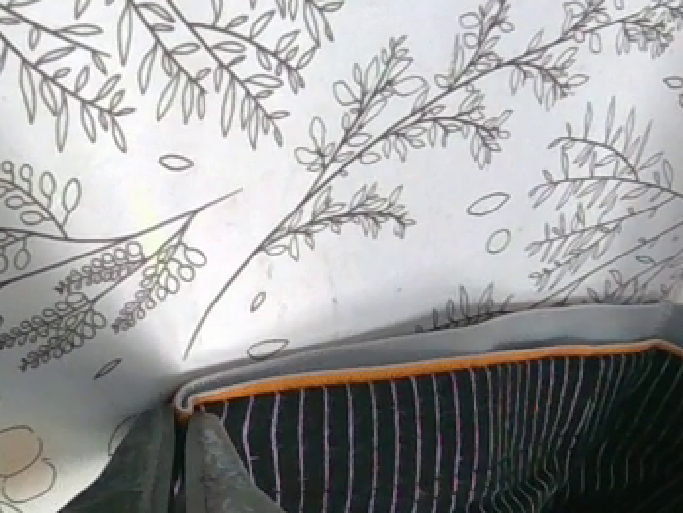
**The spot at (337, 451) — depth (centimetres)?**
17.0 cm

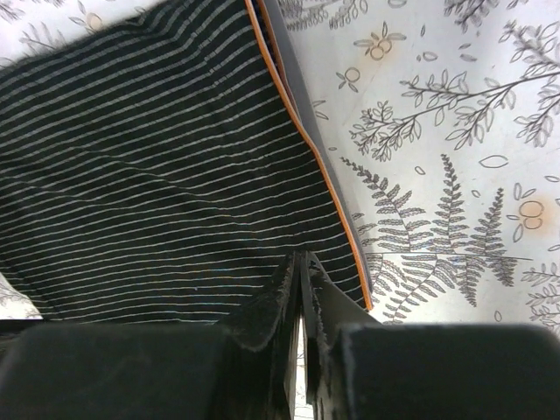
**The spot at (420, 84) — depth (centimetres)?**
14.9 cm

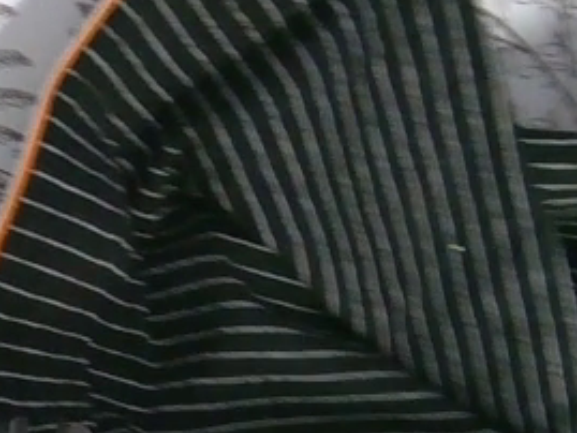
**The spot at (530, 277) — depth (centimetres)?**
21.0 cm

